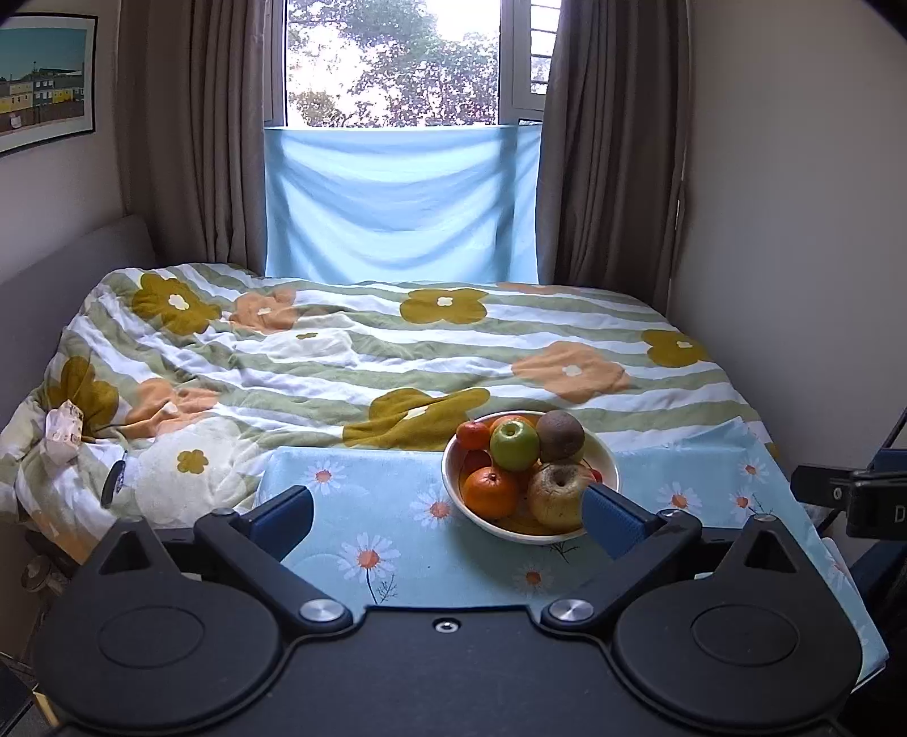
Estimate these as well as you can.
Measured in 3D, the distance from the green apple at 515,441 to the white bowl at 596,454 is thirteen centimetres.
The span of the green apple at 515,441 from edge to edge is five centimetres.
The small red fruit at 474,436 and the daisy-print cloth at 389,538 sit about fifteen centimetres from each other.
